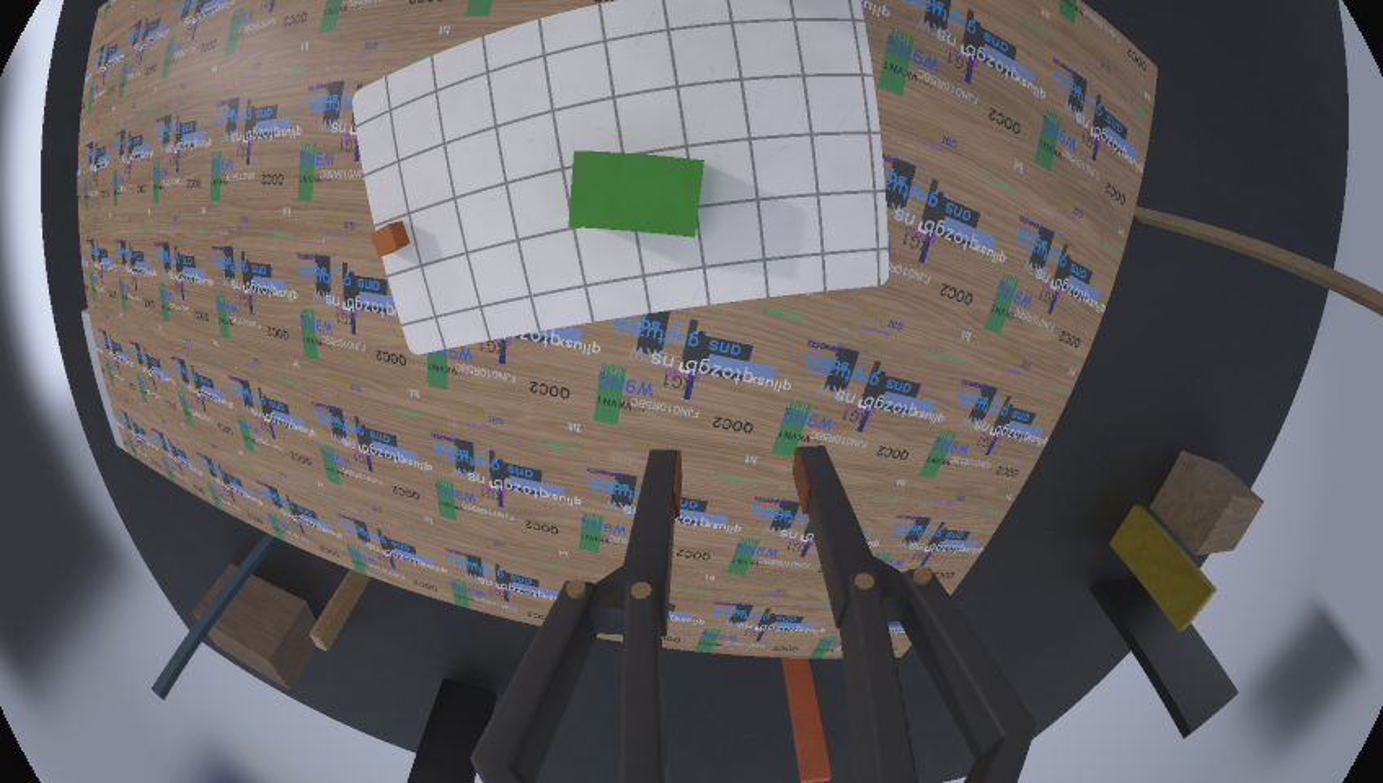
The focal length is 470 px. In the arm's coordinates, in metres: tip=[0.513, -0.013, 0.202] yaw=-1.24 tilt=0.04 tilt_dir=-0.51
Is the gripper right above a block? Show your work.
Block: pixel (635, 193)
Where the gripper would land: (707, 284)
Error right in the image ≈ -0.052 m
Error up in the image ≈ 0.081 m
Image right, in the arm's axes = (cos(yaw), sin(yaw)) = (cos(-1.24), sin(-1.24)) = (0.325, -0.946)
Image up, in the arm's axes = (-sin(yaw), cos(yaw)) = (0.946, 0.325)
Move = error right × image right + error up × image up = -0.052 × (0.325, -0.946) + 0.081 × (0.946, 0.325) = (0.060, 0.076) m
Target = tip + move = (0.513, -0.013) + (0.060, 0.076) = (0.573, 0.063) m
Distance to move = √(0.060² + 0.076²) = 0.097 m
Lined up (within 0.02 m)? 0.097 ≥ 0.02, so no
